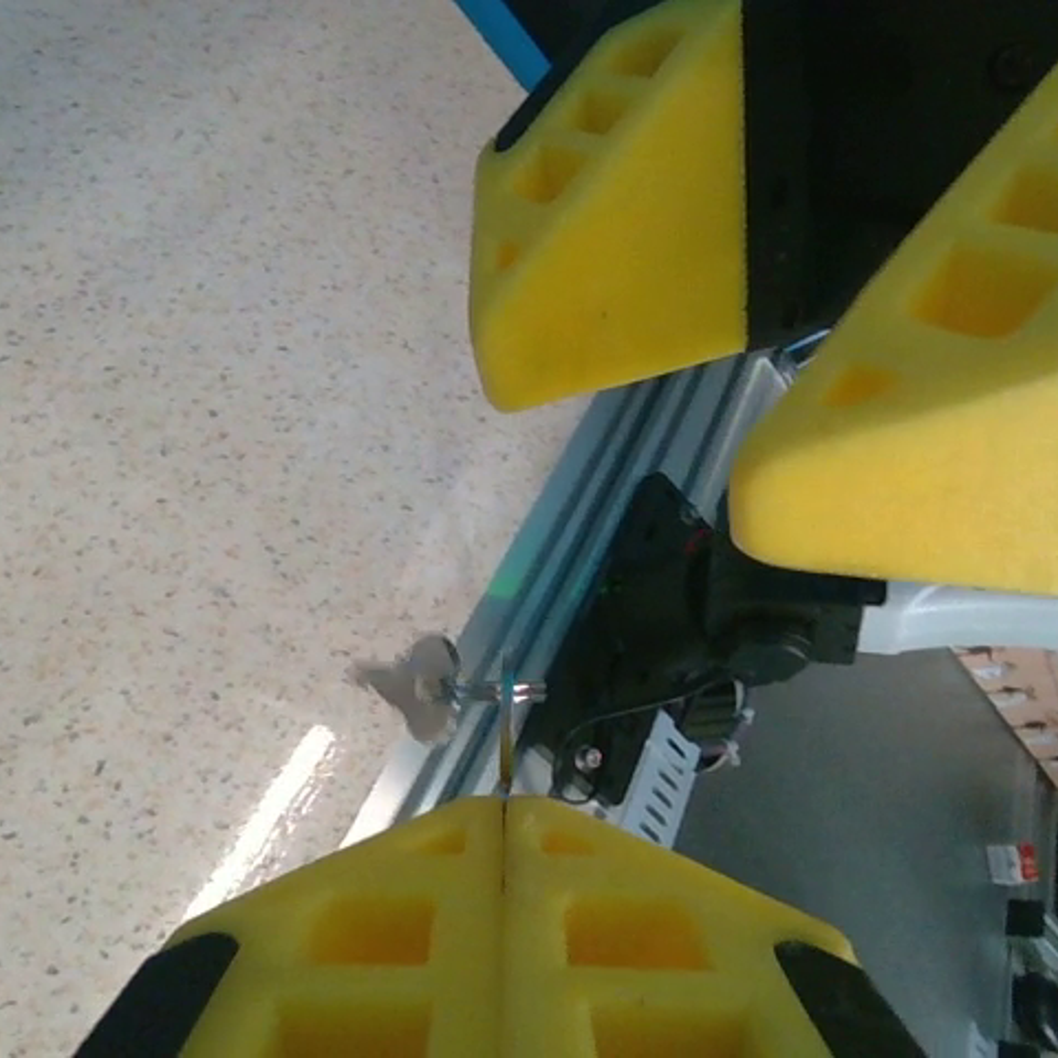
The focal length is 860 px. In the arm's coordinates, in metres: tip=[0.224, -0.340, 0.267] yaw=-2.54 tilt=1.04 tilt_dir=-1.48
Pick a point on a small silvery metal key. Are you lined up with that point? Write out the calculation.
Small silvery metal key: at (426, 684)
Going straight down, the gripper lands at: (12, 850)
Gap right in the image: about 0.159 m
Gap up in the image: about 0.076 m
Image right, in the arm's axes = (cos(yaw), sin(yaw)) = (cos(-2.54), sin(-2.54)) = (-0.824, -0.566)
Image up, in the arm's axes = (-sin(yaw), cos(yaw)) = (0.566, -0.824)
Move = gap right * image right + gap up * image up = 0.159 * (-0.824, -0.566) + 0.076 * (0.566, -0.824) = (-0.088, -0.153) m
Target = tip + move = (0.224, -0.340) + (-0.088, -0.153) = (0.136, -0.493) m
Length of the move = sqrt((-0.088)^2 + (-0.153)^2) = 0.177 m
Lined up (within 0.02 m)? 0.177 >= 0.02, so no
